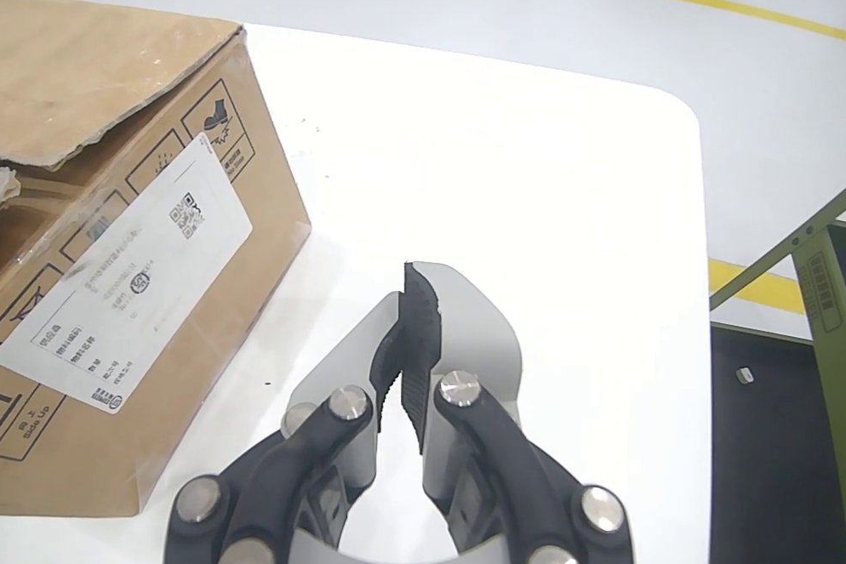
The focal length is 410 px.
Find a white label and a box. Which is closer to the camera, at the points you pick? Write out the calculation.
White label: pixel (127, 271), depth ≈ 18.2 cm
Box: pixel (52, 220), depth ≈ 14.7 cm
Comparison: 14.7 < 18.2
Closer to the camera: box
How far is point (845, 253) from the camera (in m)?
0.493
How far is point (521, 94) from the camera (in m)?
0.407
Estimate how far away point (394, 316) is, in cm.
11.4
